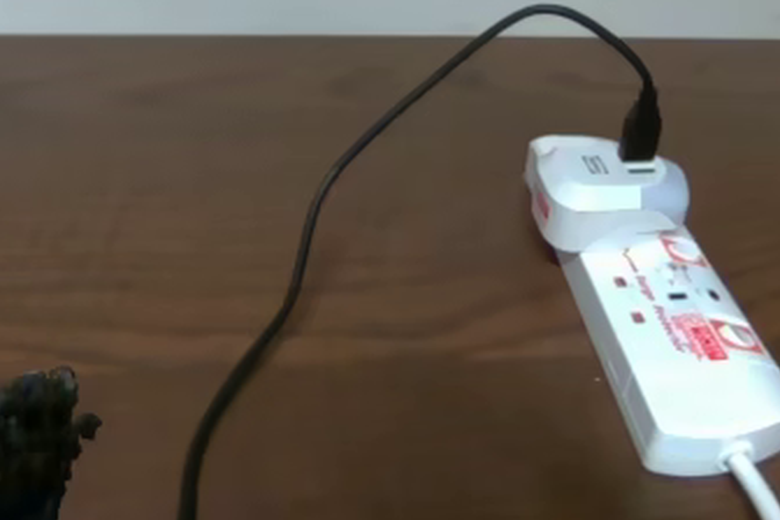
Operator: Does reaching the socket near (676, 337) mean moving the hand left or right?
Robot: Going by the photo, right.
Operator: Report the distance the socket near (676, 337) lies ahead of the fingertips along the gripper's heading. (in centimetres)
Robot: 17.7 cm forward.
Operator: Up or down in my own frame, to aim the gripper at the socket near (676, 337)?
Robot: Move the gripper down.
